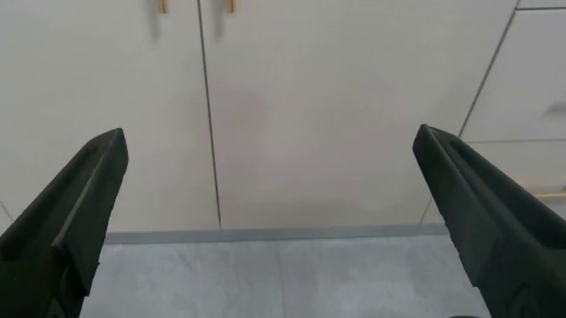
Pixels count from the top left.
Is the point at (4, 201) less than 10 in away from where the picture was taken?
no
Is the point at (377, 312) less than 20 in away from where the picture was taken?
no
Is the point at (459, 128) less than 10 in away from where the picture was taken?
no
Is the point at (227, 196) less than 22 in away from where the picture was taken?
no
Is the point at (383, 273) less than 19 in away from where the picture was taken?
no
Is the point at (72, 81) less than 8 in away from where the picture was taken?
no
